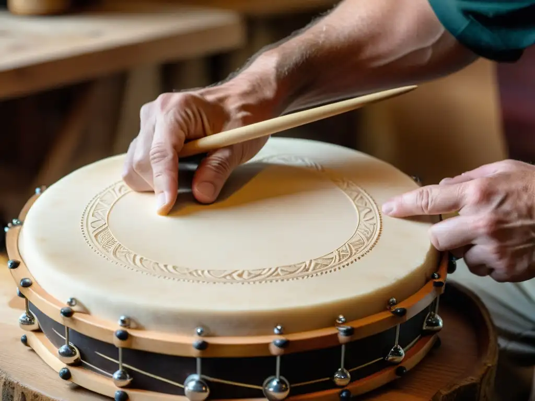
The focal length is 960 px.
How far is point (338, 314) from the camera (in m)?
0.798
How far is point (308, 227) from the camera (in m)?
0.896
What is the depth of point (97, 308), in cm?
80.4
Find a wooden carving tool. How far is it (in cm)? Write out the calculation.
Location: (286, 122)
Edges: (179, 153), (416, 87)
Span in pixels = √((416 - 179)² + (153 - 87)²) = 246 px
Physical span ≈ 24.2 cm
Distance = focal length × physical span / span in pixels = 960 × 24.2 / 246 = 94.4 cm
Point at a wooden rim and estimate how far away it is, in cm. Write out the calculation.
Location: (214, 343)
Edges: (19, 289), (420, 311)
Span in pixels = √((420 - 19)² + (311 - 289)²) = 402 px
Physical span ≈ 33.4 cm
Distance = focal length × physical span / span in pixels = 960 × 33.4 / 402 = 79.8 cm
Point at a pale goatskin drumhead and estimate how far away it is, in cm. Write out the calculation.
Location: (234, 244)
Edges: (22, 253), (426, 237)
Span in pixels = √((426 - 22)² + (253 - 237)²) = 404 px
Physical span ≈ 36.5 cm
Distance = focal length × physical span / span in pixels = 960 × 36.5 / 404 = 86.7 cm
